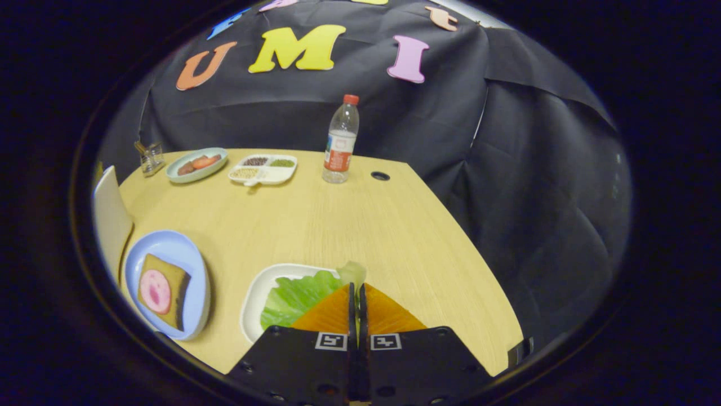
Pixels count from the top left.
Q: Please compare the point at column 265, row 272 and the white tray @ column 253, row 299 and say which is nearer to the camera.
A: The white tray @ column 253, row 299 is closer.
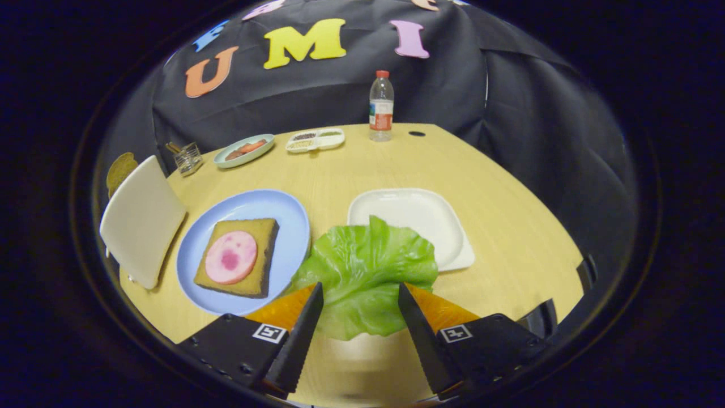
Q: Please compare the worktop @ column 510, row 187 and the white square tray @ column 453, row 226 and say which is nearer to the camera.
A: The white square tray is closer.
